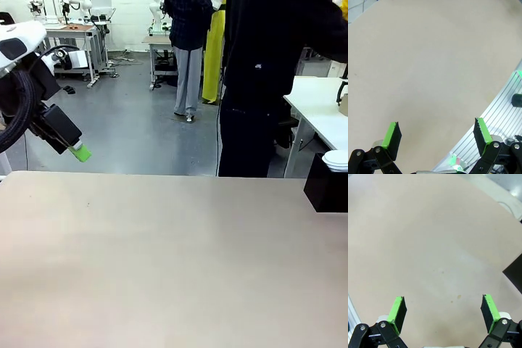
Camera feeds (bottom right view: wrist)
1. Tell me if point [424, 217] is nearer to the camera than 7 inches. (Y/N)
N
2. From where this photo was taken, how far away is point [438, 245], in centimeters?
39.8 centimeters
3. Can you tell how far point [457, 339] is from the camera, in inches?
12.0 inches
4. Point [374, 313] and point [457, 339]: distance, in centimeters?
24.6 centimeters
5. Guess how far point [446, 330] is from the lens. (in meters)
0.318 meters
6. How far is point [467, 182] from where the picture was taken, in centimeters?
47.5 centimeters
